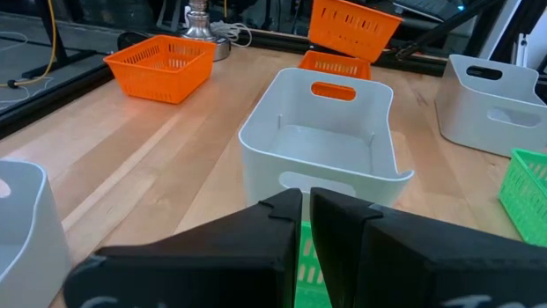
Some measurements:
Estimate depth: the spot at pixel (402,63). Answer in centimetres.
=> 67.0 centimetres
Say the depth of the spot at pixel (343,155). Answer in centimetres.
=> 35.9 centimetres
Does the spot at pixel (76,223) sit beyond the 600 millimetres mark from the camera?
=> no
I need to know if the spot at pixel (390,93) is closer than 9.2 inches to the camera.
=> no
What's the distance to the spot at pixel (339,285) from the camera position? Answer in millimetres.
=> 72 millimetres
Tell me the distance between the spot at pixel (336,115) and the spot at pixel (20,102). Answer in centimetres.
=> 41.2 centimetres
